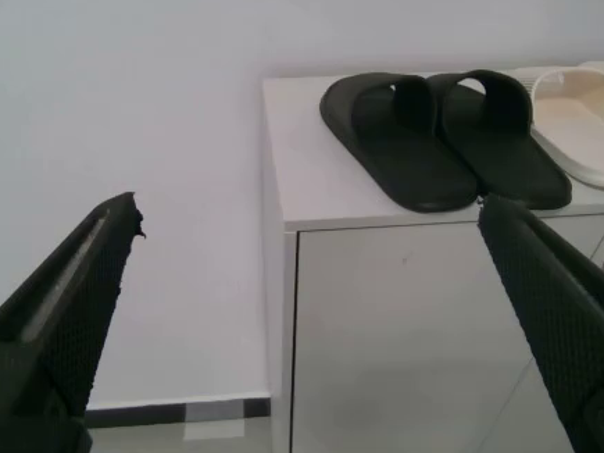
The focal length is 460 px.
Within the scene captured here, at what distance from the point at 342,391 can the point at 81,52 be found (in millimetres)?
500

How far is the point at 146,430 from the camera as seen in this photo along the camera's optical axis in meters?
0.99

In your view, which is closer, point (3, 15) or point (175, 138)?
point (3, 15)

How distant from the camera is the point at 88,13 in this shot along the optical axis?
0.50 metres

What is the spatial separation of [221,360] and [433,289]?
626mm

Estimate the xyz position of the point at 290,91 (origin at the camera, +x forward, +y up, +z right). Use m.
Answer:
(0.533, 0.160, -0.015)

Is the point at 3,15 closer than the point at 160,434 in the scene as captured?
Yes

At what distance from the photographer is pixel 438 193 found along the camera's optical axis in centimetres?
34.6

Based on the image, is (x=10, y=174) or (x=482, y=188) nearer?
(x=482, y=188)

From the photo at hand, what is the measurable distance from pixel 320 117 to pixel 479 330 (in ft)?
0.88

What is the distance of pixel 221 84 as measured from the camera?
57.9cm

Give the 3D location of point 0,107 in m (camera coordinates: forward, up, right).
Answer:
(0.546, 0.152, -0.386)

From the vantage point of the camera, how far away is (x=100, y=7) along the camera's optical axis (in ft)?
1.65

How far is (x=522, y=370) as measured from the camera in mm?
526

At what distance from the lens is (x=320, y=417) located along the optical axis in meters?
0.52

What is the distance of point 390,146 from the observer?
0.40m

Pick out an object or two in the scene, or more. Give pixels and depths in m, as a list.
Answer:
- cabinet [415,345]: 0.455 m
- black slippers [442,135]: 0.421 m

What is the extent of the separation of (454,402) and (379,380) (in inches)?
5.07
